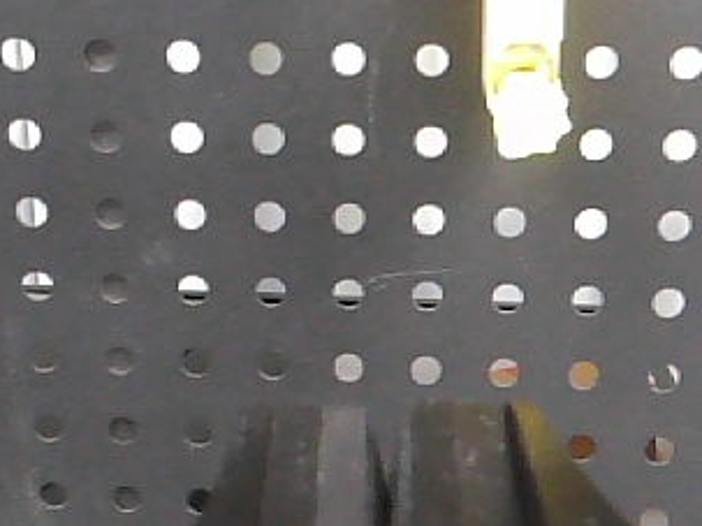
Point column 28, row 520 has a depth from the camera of 25.9 cm.
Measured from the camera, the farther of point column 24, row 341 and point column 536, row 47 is point column 24, row 341.
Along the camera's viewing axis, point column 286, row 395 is 24.3 cm out.
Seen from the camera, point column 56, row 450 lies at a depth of 25.3 cm.
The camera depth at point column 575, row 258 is 22.8 cm.
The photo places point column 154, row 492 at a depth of 25.4 cm.
